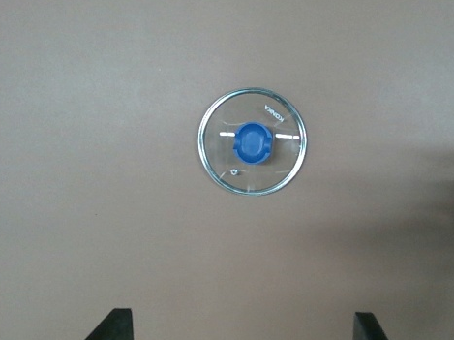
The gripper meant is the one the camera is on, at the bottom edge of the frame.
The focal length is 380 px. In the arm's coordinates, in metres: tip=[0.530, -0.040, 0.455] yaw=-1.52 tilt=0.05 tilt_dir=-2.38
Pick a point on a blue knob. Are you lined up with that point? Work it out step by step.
Blue knob: pixel (252, 139)
Spot straight below the gripper: (252, 195)
Error right in the picture ~ 0.003 m
Error up in the picture ~ 0.091 m
Picture right, in the arm's axes = (cos(yaw), sin(yaw)) = (cos(-1.52), sin(-1.52)) = (0.051, -0.999)
Picture up, in the arm's axes = (-sin(yaw), cos(yaw)) = (0.999, 0.051)
Move = error right * picture right + error up * picture up = 0.003 * (0.051, -0.999) + 0.091 * (0.999, 0.051) = (0.091, 0.002) m
Goal = tip + move = (0.530, -0.040) + (0.091, 0.002) = (0.621, -0.038) m
Distance to move = sqrt(0.091**2 + 0.002**2) = 0.091 m
Lined up (within 0.02 m)? 0.091 >= 0.02, so no
